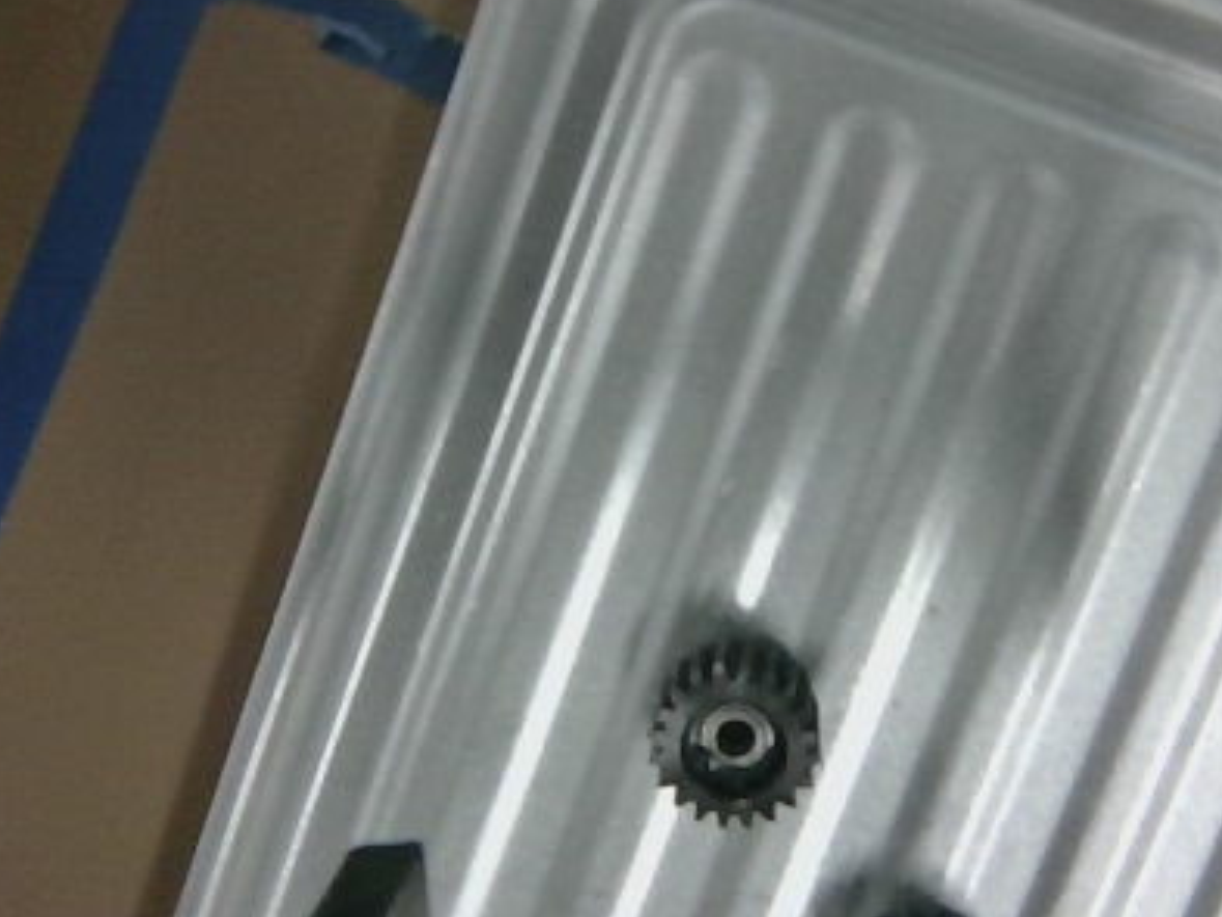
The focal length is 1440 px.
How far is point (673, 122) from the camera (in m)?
0.182
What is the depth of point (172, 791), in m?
0.196
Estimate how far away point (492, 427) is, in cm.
18.7
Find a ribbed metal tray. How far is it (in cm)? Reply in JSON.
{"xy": [1198, 402], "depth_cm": 18.2}
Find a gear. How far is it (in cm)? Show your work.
Location: (735, 744)
Edges: (724, 638), (743, 821)
Size in the image = √((743 − 724)² + (821 − 638)²) = 184 px
Actual size ≈ 2.2 cm
Distance = focal length × actual size / size in the image = 1440 × 2.2 / 184 = 17.2 cm
